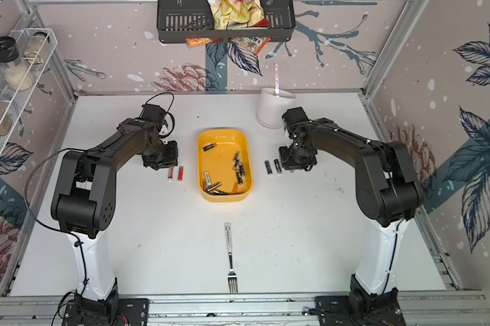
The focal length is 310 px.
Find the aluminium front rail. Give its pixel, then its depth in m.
(472, 308), 0.764 m
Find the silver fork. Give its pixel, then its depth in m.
(232, 279), 0.802 m
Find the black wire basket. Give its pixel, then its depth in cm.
(178, 21), 96.0 cm
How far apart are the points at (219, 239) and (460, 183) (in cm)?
67.0
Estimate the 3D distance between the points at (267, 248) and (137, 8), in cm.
83.7
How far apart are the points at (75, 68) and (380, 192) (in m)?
1.083
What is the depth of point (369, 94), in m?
1.262
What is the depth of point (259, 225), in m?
0.895
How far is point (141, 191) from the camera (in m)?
0.973
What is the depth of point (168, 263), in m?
0.826
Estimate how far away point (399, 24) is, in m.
1.039
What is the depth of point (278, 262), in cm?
83.3
